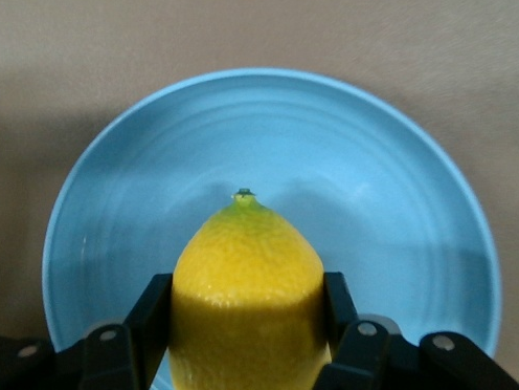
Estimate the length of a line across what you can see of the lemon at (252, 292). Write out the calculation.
Physical size ~ 5.3 cm
Endpoints: (172, 292), (322, 292)
Size in pixels = 322 - 172 = 150 px
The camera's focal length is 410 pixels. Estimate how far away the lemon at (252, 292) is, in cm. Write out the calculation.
Distance = focal length * physical size / size in pixels = 410 * 5.3 / 150 = 14.5 cm
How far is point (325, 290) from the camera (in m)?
0.144
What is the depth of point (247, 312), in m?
0.128
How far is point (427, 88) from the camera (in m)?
0.181
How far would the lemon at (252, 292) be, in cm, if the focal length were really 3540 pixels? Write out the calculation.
Distance = focal length * physical size / size in pixels = 3540 * 5.3 / 150 = 125.1 cm
